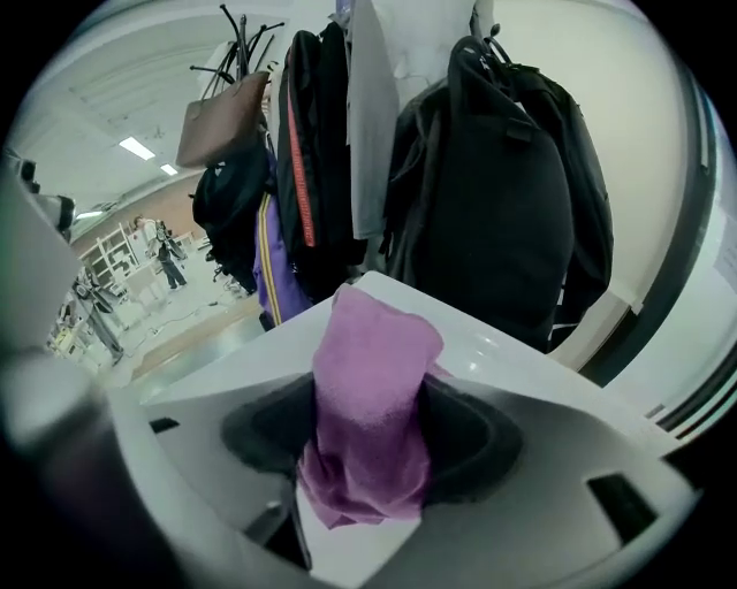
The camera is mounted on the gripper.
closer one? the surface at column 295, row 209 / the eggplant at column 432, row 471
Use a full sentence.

I can't find the eggplant in this picture.

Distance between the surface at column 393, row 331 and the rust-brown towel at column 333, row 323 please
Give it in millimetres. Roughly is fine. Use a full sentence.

I can't see the rust-brown towel here.

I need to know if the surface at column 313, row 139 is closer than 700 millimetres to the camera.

yep

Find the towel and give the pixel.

column 372, row 379

